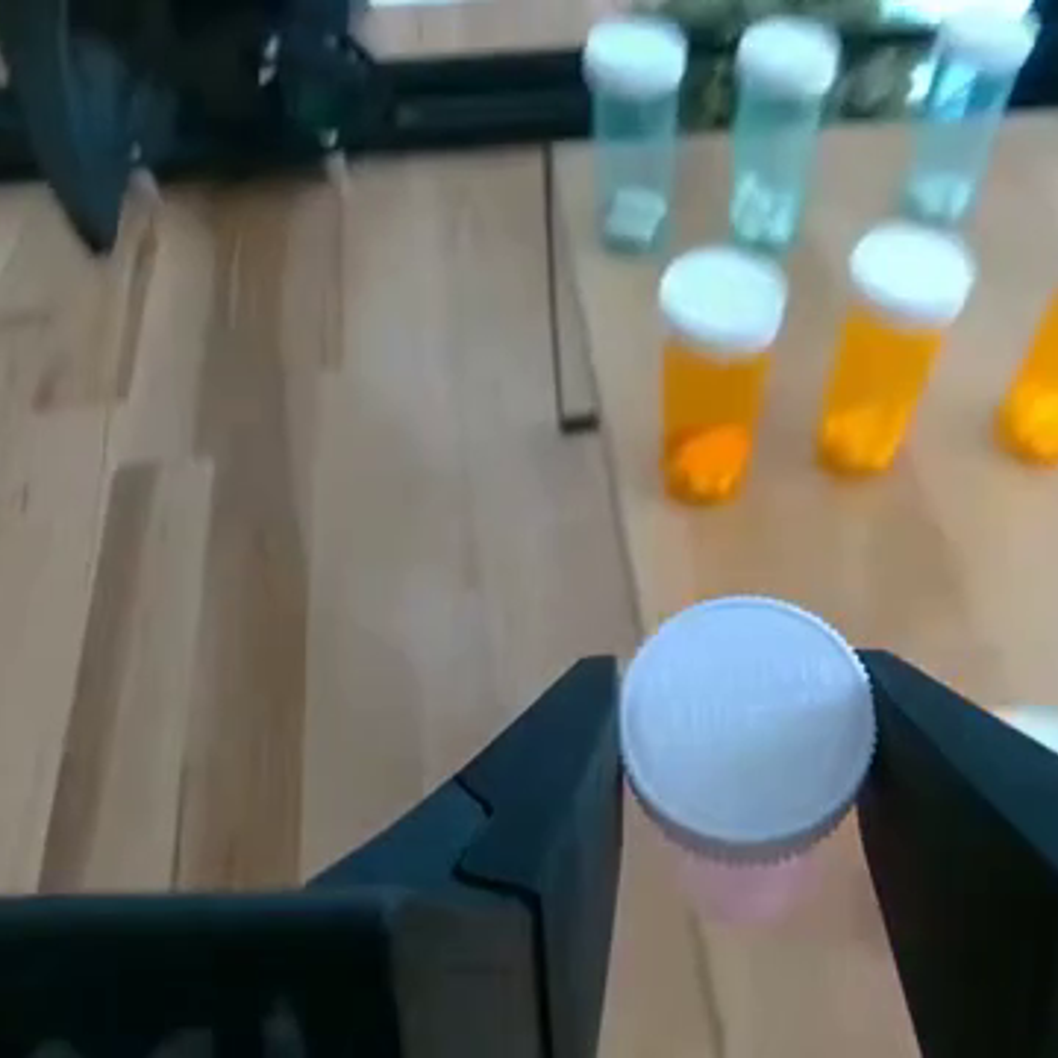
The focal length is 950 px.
[request] Destination is the yellow medicine bottle at column 724, row 283. Moving the white cap at column 747, row 715 there: closer to the camera or farther from the camera?
[reply] farther
[request] Which lateral direction should the white cap at column 747, row 715 be displaced in so that it is horizontally centred in the frame, the camera remaining stationary?
[reply] left
[request] Which vertical direction in the frame gets the white cap at column 747, row 715 over to the yellow medicine bottle at column 724, row 283?
[reply] up
[request] Give the horizontal direction the yellow medicine bottle at column 724, row 283 has to move in to be centred in the image.
[reply] left
[request] Does the yellow medicine bottle at column 724, row 283 come in wider than 2 inches?
[reply] no
